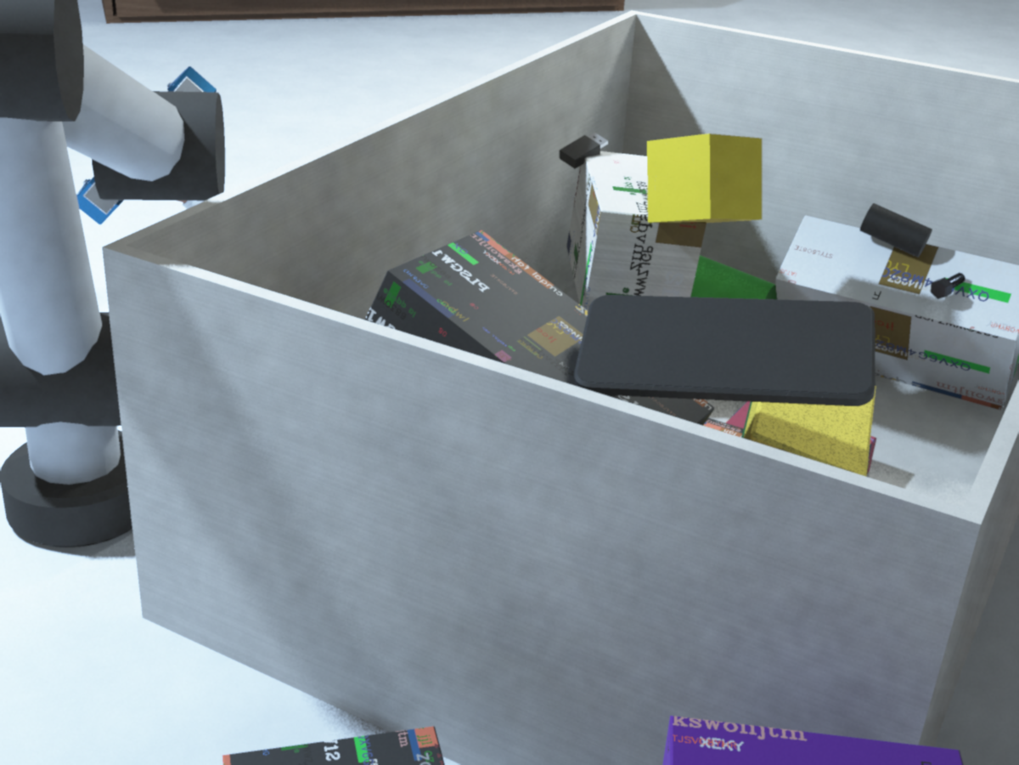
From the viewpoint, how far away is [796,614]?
491mm

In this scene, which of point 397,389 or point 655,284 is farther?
point 655,284

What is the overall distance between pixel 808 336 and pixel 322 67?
44.70 inches

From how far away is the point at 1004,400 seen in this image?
3.124 ft

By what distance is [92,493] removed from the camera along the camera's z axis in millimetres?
745

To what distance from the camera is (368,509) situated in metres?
0.583

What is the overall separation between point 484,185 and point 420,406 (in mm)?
391

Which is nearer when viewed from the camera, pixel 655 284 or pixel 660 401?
pixel 660 401

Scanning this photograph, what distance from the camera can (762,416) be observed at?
0.713 m

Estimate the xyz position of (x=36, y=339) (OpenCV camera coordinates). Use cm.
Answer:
(-25.3, -2.3, 69.1)

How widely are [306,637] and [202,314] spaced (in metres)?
0.173

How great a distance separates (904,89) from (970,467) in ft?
0.969

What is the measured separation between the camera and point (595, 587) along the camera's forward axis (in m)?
0.536

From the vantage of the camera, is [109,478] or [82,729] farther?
[109,478]

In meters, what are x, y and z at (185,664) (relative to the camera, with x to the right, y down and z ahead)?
(-0.170, 0.148, 0.676)

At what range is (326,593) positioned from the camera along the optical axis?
62.1cm

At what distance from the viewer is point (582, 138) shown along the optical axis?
0.938m
